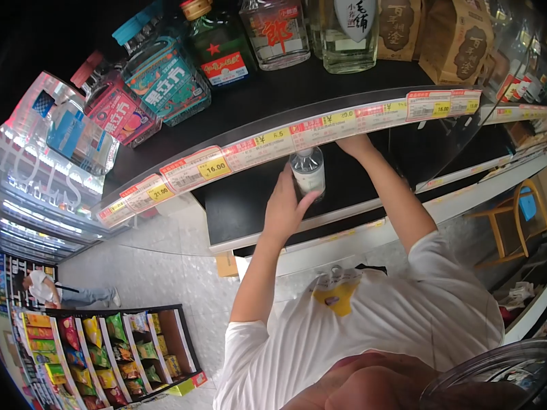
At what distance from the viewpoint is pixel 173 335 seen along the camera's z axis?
157.6 centimetres

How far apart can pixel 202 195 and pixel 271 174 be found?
8.76 inches

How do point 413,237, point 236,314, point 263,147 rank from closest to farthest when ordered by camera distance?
point 263,147 < point 413,237 < point 236,314

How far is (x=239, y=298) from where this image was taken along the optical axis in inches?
16.68

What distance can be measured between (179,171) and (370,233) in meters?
0.732

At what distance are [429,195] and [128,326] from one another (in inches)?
80.17

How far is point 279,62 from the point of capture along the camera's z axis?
215mm

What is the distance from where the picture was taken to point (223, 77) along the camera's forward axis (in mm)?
208

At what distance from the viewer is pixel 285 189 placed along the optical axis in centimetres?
42.5

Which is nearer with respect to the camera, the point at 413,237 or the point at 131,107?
the point at 131,107

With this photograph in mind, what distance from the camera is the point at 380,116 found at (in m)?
0.170

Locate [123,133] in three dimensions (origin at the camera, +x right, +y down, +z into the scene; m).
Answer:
(-0.201, -0.096, 0.214)

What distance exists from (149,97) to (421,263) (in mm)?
477

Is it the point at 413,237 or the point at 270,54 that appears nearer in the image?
the point at 270,54

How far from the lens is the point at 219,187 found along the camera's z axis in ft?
1.974

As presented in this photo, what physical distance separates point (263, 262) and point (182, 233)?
6.573ft

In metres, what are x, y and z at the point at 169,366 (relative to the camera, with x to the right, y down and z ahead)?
(-1.047, 1.536, 1.388)

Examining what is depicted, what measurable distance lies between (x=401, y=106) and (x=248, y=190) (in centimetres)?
46.8

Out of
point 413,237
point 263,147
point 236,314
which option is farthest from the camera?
point 236,314

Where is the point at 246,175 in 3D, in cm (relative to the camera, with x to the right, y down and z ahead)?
(-7.6, -8.5, 58.8)

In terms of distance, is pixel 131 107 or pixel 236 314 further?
pixel 236 314

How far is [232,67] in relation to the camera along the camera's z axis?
7.72 inches

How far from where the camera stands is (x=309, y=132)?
0.181m
